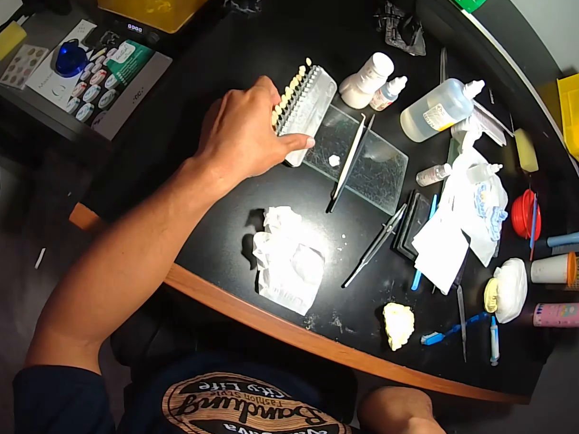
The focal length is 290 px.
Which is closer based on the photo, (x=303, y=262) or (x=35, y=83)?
(x=303, y=262)

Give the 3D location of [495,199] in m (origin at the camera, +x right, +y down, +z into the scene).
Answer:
(0.410, -0.027, 0.474)

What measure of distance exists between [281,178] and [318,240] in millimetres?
87

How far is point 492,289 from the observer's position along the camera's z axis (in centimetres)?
43.0

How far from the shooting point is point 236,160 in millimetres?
262

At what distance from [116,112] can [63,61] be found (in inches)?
6.89

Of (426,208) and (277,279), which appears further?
(426,208)

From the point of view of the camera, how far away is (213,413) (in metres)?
0.246

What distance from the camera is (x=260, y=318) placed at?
31.4cm

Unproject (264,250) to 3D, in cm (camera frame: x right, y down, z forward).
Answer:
(-2.6, 3.5, 30.8)

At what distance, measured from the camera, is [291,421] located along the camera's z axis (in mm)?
289

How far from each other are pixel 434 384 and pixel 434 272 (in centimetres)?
19.1

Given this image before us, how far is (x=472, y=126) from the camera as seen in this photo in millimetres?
440

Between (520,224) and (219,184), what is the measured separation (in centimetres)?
58.6

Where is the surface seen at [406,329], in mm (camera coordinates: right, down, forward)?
(160, 152, 352)

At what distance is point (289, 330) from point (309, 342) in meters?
0.032

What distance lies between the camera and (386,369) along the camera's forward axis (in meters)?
0.354

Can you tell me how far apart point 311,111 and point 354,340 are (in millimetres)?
298

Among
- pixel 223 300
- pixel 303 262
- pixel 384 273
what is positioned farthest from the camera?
pixel 384 273

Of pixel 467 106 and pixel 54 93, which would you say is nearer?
pixel 467 106

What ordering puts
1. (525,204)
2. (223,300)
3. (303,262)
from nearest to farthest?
(223,300)
(303,262)
(525,204)

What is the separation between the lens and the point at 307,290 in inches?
13.18

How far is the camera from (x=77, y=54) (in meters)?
0.402
